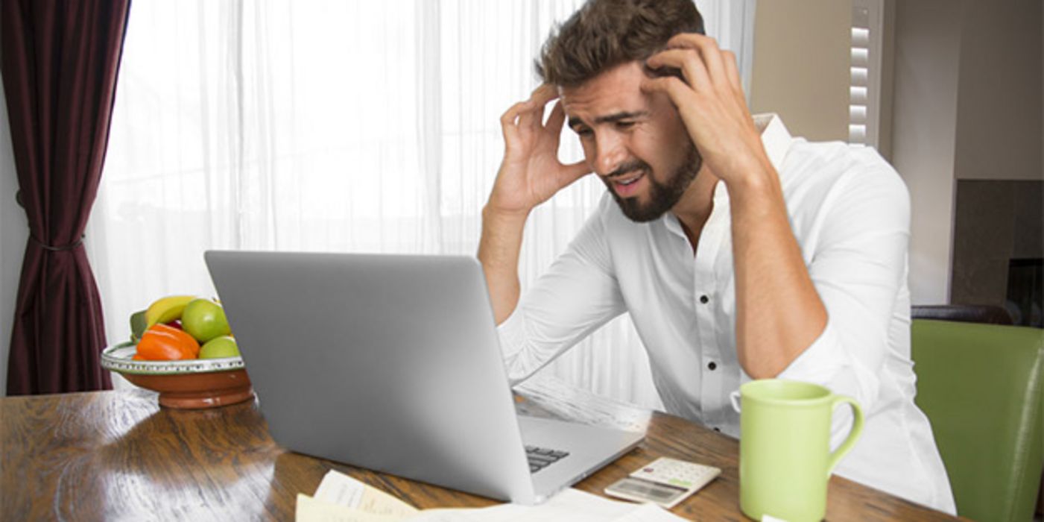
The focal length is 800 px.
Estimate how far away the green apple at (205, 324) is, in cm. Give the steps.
Endpoints: (181, 327), (225, 313)
True span ≈ 6.8 cm
Apparent span = sqrt((225 - 181)^2 + (327 - 313)^2) = 46 px
Distance from the camera = focal length * true span / apparent span = 800 * 6.8 / 46 = 118.3 cm
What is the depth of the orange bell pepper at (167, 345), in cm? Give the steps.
Endpoints: (137, 343), (200, 346)
True span ≈ 8.9 cm
Apparent span = sqrt((200 - 137)^2 + (346 - 343)^2) = 63 px
Distance from the camera = focal length * true span / apparent span = 800 * 8.9 / 63 = 113.0 cm
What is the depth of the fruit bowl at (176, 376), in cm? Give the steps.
Endpoints: (103, 367), (252, 388)
True span ≈ 21.6 cm
Apparent span = sqrt((252 - 103)^2 + (388 - 367)^2) = 150 px
Distance from the camera = focal length * true span / apparent span = 800 * 21.6 / 150 = 115.2 cm
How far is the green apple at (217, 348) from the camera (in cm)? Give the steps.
Endpoints: (198, 356), (240, 353)
True span ≈ 6.0 cm
Apparent span = sqrt((240 - 198)^2 + (356 - 353)^2) = 42 px
Distance from the camera = focal length * true span / apparent span = 800 * 6.0 / 42 = 114.3 cm
